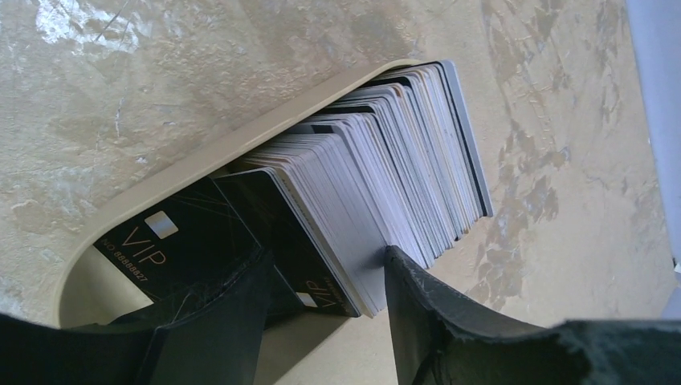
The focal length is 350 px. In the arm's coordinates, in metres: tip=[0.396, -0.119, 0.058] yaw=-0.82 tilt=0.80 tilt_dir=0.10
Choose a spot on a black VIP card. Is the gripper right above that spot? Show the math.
Black VIP card: pixel (249, 188)
Going straight down, the gripper lands at: (327, 254)
Gap right in the image ≈ -0.031 m
Gap up in the image ≈ 0.031 m
Image right, in the arm's axes = (cos(yaw), sin(yaw)) = (cos(-0.82), sin(-0.82)) = (0.682, -0.731)
Image up, in the arm's axes = (-sin(yaw), cos(yaw)) = (0.731, 0.682)
Move = gap right · image right + gap up · image up = -0.031 · (0.682, -0.731) + 0.031 · (0.731, 0.682) = (0.002, 0.044) m
Goal = tip + move = (0.396, -0.119) + (0.002, 0.044) = (0.398, -0.075) m
Distance to move = √(0.002² + 0.044²) = 0.044 m
Lined up (within 0.02 m)? 0.044 ≥ 0.02, so no
